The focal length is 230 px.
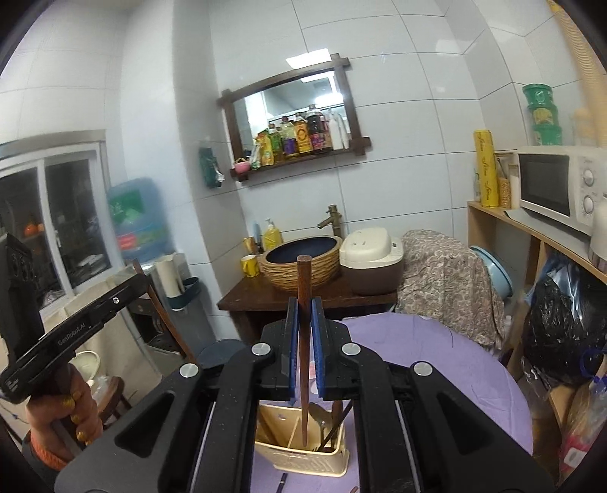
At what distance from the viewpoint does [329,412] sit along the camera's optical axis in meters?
0.241

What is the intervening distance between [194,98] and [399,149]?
42.99 inches

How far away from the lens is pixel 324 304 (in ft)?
2.828

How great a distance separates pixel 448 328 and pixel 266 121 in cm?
126.5

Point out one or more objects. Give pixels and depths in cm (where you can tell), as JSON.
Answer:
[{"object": "purple-clothed table", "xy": [436, 364]}, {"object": "cream utensil holder", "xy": [300, 451]}, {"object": "basin", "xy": [282, 271], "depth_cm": 91.0}]

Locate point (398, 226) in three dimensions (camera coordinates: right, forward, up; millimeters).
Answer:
(498, 1165, 94)

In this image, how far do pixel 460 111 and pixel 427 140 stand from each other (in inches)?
11.15

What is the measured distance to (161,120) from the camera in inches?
33.63

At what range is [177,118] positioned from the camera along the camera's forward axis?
838 mm

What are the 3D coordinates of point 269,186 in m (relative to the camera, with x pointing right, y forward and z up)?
(-0.197, 1.265, 0.327)

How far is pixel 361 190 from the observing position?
115.4 centimetres

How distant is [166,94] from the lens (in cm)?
80.5

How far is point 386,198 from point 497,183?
0.591m

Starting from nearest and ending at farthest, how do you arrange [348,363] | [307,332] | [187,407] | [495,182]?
[187,407]
[348,363]
[307,332]
[495,182]

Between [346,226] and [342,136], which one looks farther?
[346,226]

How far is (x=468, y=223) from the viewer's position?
1047 mm

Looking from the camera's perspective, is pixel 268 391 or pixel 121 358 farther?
pixel 121 358

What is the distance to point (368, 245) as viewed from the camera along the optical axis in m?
0.783
